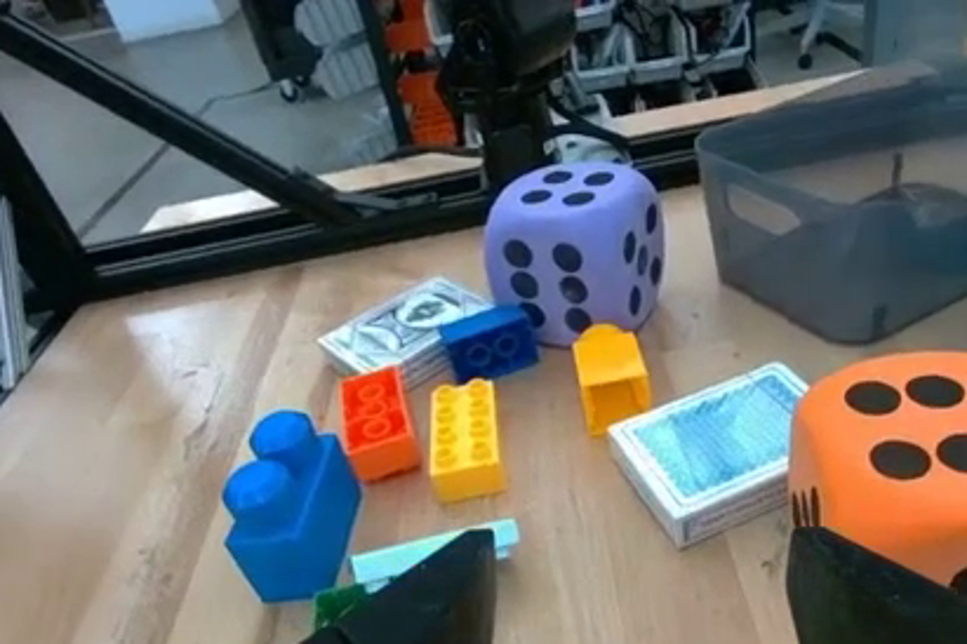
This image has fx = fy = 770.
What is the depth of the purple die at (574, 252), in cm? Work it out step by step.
Actual size: about 10.0 cm
Edges: (487, 270), (665, 234)
Apparent size = sqrt((665 - 487)^2 + (270 - 234)^2) = 182 px
Distance = focal length * actual size / apparent size = 770 * 10.0 / 182 = 42.3 cm
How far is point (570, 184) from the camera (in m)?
0.409
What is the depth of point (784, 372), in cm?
35.7
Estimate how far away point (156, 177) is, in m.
3.144
